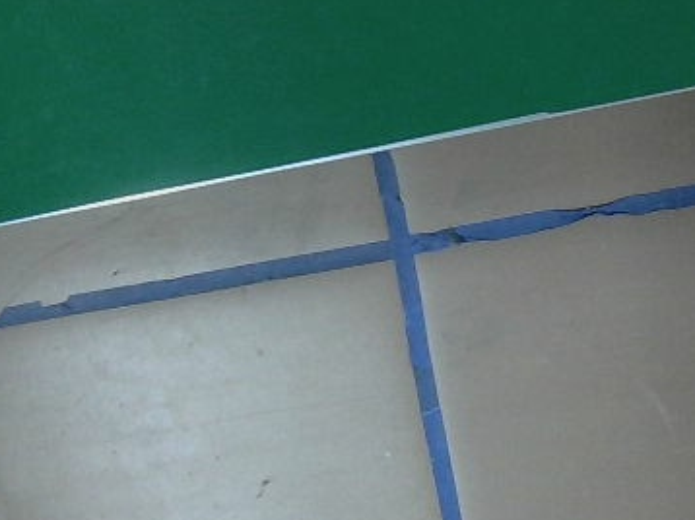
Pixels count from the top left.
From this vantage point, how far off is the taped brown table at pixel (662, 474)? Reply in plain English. The taped brown table at pixel (662, 474) has a depth from the camera of 0.436 m.
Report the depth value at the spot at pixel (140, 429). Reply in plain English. The spot at pixel (140, 429) lies at roughly 0.483 m from the camera.
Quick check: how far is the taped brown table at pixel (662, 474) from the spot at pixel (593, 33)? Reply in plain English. The taped brown table at pixel (662, 474) and the spot at pixel (593, 33) sit about 0.225 m from each other.
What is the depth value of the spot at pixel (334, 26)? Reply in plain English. The spot at pixel (334, 26) appears at a camera distance of 0.361 m.
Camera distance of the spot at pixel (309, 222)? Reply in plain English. Relative to the camera, the spot at pixel (309, 222) sits at a depth of 0.449 m.
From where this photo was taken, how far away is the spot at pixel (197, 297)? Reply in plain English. The depth at the spot at pixel (197, 297) is 0.466 m.
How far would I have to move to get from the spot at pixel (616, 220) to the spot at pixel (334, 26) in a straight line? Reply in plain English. The real-world distance between the spot at pixel (616, 220) and the spot at pixel (334, 26) is approximately 0.163 m.
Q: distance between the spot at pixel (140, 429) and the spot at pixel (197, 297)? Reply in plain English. A straight line from the spot at pixel (140, 429) to the spot at pixel (197, 297) would be 0.080 m long.
